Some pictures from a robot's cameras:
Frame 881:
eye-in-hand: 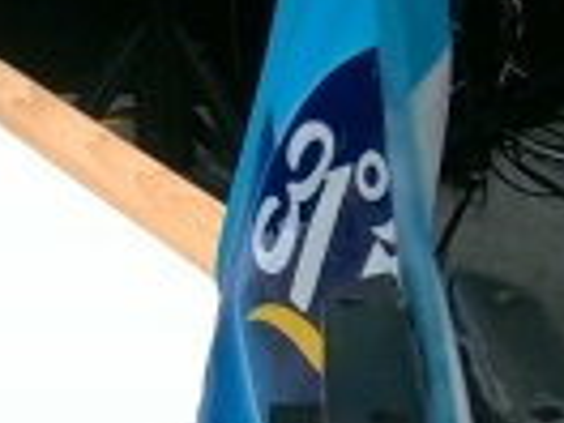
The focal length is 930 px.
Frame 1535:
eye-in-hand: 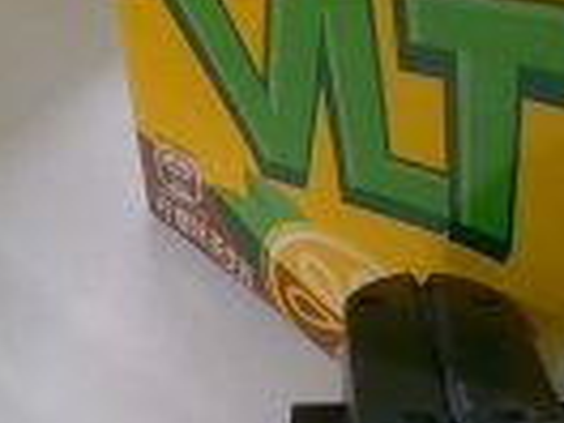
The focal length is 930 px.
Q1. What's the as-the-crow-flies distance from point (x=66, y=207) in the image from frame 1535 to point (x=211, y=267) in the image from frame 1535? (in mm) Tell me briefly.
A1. 26 mm or so.

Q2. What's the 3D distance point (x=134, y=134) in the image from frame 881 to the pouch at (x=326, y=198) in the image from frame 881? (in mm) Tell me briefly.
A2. About 1623 mm, straight-line.

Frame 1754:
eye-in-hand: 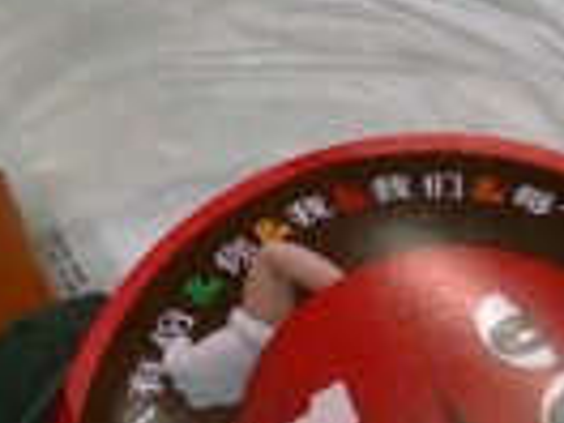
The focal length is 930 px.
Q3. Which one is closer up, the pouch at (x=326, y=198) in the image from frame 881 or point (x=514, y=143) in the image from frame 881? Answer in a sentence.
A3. The pouch at (x=326, y=198) in the image from frame 881 is closer.

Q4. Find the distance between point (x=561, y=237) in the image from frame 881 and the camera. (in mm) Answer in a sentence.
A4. It's roughly 1685 mm from the lens.

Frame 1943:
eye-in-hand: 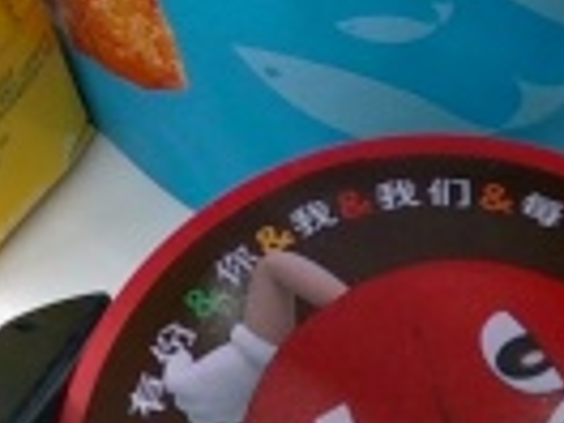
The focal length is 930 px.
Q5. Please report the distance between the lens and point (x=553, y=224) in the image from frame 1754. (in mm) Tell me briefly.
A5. About 83 mm.

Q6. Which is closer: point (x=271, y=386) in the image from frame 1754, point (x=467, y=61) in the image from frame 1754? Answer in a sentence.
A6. Point (x=271, y=386) in the image from frame 1754 is closer.

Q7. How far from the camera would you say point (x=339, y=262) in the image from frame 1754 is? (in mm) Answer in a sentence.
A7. I'd estimate 84 mm.

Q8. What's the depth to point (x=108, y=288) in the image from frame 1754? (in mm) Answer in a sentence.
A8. Its depth is about 277 mm.

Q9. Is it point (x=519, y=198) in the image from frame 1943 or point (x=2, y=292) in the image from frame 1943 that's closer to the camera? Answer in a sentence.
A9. That would be point (x=519, y=198) in the image from frame 1943.

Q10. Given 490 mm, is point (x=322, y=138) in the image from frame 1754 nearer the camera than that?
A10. yep

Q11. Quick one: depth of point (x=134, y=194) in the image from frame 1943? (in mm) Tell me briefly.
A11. 173 mm.

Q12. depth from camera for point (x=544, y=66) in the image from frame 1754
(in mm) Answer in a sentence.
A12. Point (x=544, y=66) in the image from frame 1754 sits about 193 mm away.

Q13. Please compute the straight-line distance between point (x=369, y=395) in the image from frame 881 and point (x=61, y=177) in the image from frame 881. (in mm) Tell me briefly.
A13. Roughly 452 mm in a straight line.

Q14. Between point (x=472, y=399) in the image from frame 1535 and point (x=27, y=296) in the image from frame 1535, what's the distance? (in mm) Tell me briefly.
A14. About 92 mm apart.

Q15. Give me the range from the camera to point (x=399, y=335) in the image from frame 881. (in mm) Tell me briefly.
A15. Maybe 93 mm.

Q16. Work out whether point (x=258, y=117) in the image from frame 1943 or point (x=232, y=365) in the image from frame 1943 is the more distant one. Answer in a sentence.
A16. Point (x=258, y=117) in the image from frame 1943 is deeper.

